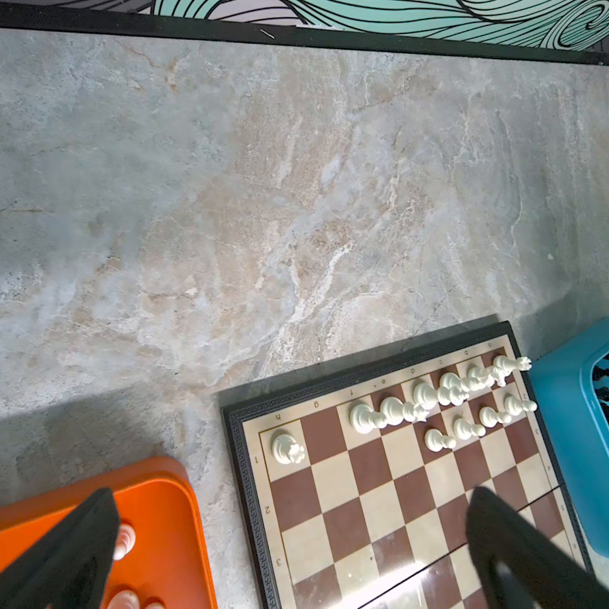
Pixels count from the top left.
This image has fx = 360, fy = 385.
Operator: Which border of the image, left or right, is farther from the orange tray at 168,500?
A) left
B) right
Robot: B
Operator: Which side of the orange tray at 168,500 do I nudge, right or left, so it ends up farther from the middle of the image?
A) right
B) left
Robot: A
